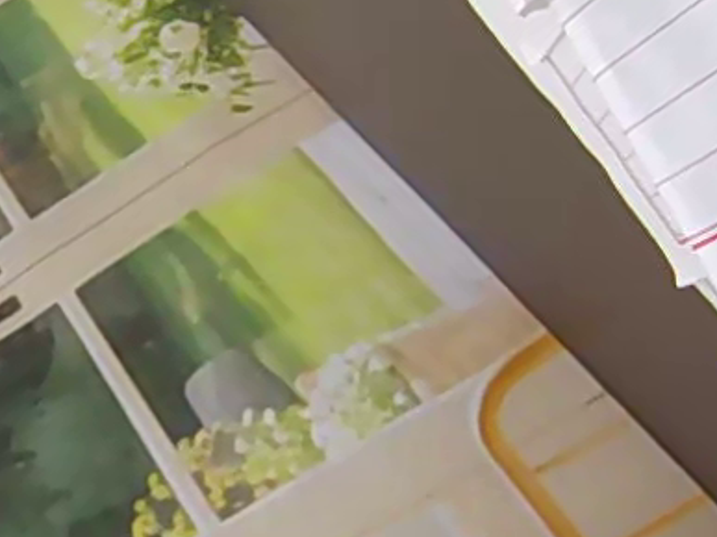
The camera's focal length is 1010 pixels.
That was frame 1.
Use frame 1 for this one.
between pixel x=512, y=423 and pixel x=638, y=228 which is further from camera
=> Pixel x=512, y=423 is the more distant one.
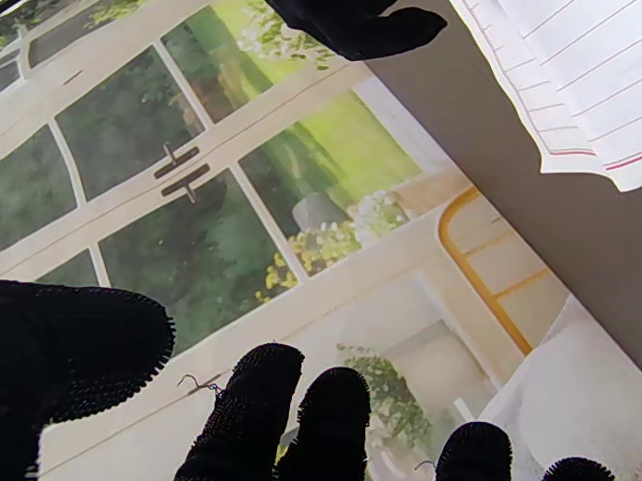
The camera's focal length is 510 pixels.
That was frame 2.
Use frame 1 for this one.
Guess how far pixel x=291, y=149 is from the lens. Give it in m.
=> Roughly 0.700 m from the viewpoint.
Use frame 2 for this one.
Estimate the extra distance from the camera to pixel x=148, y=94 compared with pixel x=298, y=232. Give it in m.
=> Looks like 0.177 m.
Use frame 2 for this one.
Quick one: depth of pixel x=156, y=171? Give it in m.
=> Roughly 0.685 m.
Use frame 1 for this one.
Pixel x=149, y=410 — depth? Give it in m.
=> 0.570 m from the camera.
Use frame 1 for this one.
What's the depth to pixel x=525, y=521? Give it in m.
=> Estimated at 0.515 m.
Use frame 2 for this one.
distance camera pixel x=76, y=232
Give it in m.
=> Roughly 0.658 m.
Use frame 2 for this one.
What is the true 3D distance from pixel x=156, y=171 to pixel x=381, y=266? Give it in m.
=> ~0.339 m
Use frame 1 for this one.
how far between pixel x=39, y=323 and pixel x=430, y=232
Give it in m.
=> That's roughly 0.250 m.
